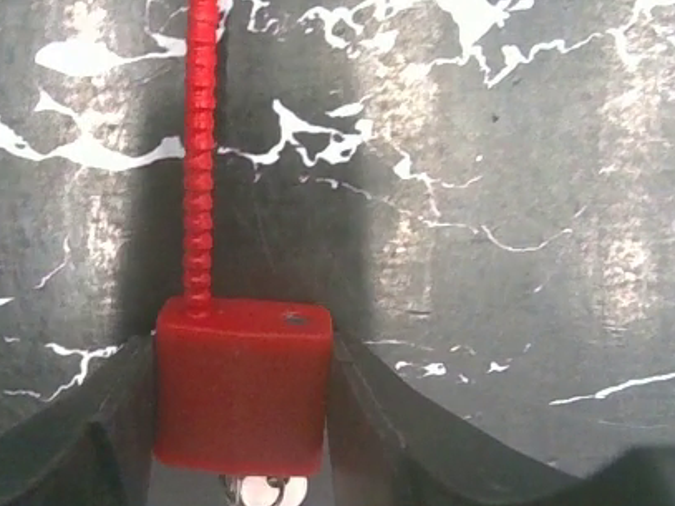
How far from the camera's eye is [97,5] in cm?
12.8

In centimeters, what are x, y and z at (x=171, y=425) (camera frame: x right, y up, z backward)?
(-3.1, -3.3, -13.3)

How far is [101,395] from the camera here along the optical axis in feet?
0.344

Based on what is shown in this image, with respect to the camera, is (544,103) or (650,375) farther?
(650,375)

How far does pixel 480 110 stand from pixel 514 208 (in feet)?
0.070

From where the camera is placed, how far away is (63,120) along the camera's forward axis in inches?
5.24

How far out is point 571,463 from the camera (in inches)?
6.65

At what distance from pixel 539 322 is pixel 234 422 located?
0.068m

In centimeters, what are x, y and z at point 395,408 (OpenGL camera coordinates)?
(0.8, -2.2, -10.1)

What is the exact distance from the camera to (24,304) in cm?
14.3

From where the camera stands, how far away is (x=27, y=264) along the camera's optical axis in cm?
14.1

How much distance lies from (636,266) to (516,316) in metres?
0.026

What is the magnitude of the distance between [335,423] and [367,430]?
0.036m

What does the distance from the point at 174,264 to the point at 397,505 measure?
0.247 feet

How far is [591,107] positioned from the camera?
0.474 ft

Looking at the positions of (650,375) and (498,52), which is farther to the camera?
(650,375)

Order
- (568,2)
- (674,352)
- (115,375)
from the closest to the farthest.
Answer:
(115,375), (568,2), (674,352)

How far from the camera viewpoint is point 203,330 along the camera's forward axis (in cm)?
12.8

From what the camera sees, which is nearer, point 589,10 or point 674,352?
point 589,10

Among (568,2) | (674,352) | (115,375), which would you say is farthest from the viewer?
(674,352)

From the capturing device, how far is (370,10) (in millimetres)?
134

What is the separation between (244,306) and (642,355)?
87 millimetres

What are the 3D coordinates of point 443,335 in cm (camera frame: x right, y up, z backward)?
(2.2, -1.8, -15.6)
